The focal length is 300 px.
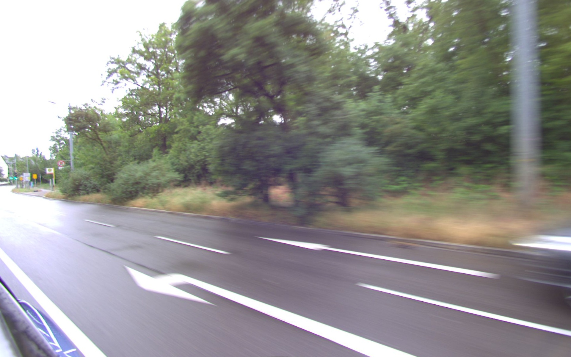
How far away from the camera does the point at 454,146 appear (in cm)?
1247

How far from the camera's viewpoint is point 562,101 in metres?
12.2

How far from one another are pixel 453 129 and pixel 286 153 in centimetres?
729

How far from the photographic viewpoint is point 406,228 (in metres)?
6.78

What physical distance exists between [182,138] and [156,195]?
1611cm

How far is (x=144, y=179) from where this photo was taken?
1719 cm

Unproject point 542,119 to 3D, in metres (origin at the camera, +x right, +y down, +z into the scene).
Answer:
(9.91, -2.14, 11.24)

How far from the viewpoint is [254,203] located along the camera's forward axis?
12146mm

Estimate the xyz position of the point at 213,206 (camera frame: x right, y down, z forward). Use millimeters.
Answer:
(-2752, 1135, 12098)

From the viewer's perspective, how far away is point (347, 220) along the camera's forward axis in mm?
8078

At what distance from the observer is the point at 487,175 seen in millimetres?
12134

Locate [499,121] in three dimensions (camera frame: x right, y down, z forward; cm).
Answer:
(851, -213, 1155)

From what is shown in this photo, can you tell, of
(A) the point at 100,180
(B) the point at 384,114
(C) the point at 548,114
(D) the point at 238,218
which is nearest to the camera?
(D) the point at 238,218

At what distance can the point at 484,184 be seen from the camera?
12.0 metres

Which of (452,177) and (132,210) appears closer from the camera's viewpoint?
(452,177)

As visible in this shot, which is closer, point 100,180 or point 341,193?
point 341,193

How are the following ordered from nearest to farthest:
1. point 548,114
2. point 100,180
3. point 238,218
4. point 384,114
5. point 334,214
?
point 334,214
point 238,218
point 548,114
point 384,114
point 100,180

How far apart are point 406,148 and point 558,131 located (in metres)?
5.39

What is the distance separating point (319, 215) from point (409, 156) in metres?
7.21

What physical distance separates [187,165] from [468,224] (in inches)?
875

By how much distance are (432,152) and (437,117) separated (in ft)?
5.13

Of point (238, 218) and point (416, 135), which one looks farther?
point (416, 135)

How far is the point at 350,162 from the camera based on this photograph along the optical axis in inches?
327
